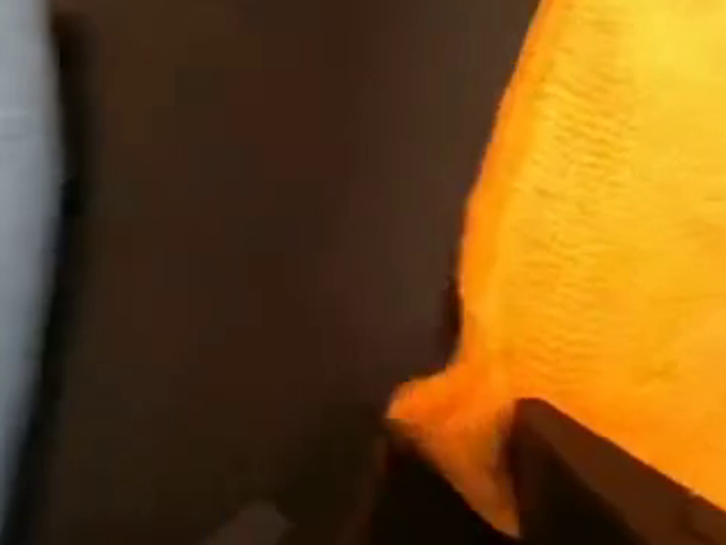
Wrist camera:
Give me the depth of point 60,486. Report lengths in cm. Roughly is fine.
I'd estimate 11 cm.

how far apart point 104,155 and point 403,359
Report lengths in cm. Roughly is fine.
Close to 6 cm.

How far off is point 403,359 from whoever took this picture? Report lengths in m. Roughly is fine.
Close to 0.12 m.

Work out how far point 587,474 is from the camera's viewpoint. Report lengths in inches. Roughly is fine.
I'd estimate 3 in.

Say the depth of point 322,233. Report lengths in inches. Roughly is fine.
That's 5 in.

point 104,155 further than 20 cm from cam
nope

